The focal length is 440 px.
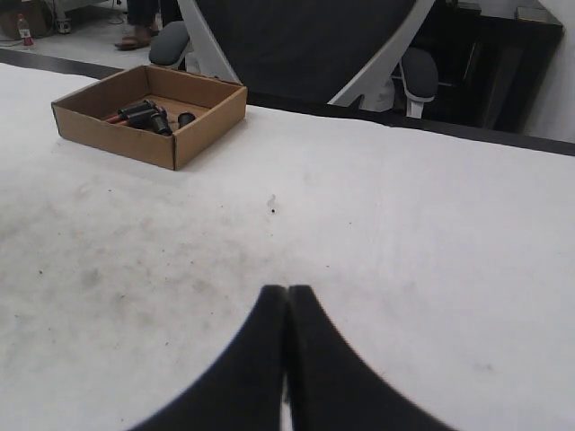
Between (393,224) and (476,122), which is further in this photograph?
(476,122)

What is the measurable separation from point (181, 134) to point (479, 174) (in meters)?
0.318

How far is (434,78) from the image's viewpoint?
101.4 cm

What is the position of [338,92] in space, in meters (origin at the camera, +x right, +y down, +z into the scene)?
(0.093, -0.194, 0.833)

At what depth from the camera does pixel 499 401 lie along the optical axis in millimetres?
263

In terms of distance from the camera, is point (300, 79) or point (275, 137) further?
point (300, 79)

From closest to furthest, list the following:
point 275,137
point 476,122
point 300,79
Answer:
point 275,137 → point 300,79 → point 476,122

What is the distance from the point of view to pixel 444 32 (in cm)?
127.7

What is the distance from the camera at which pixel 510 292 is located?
0.338m

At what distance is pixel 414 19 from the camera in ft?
2.556

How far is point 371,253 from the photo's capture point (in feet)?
1.193

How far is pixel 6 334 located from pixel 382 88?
76.5 centimetres

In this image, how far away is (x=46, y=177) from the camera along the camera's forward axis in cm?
42.1

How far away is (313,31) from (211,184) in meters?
0.446

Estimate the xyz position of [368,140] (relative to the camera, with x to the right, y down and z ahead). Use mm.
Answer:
(96, -67, 531)

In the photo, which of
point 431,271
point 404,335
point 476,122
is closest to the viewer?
point 404,335

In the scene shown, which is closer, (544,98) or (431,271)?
(431,271)

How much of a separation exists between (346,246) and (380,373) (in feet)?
0.385

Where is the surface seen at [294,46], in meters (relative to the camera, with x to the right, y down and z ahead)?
(0.009, -0.264, 0.781)

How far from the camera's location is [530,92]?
4.313 feet

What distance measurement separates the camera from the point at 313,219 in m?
0.396

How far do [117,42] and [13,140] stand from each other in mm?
3006

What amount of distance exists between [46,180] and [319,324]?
1.314 feet
